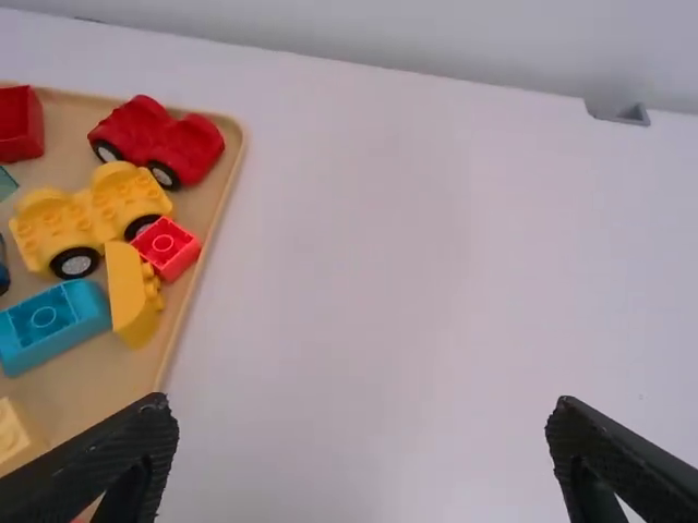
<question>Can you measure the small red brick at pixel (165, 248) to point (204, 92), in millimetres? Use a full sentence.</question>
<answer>The distance of the small red brick at pixel (165, 248) from point (204, 92) is about 190 millimetres.</answer>
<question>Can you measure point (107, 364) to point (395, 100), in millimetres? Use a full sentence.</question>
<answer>The distance of point (107, 364) from point (395, 100) is about 336 millimetres.</answer>
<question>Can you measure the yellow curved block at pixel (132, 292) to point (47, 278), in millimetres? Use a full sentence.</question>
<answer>The distance of the yellow curved block at pixel (132, 292) from point (47, 278) is about 76 millimetres.</answer>
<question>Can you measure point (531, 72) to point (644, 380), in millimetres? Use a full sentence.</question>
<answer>The distance of point (531, 72) from point (644, 380) is about 336 millimetres.</answer>
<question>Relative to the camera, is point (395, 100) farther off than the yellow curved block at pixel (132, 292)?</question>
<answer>Yes</answer>
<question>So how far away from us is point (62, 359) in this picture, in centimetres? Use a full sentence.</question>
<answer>Relative to the camera, point (62, 359) sits at a depth of 25.8 centimetres.</answer>
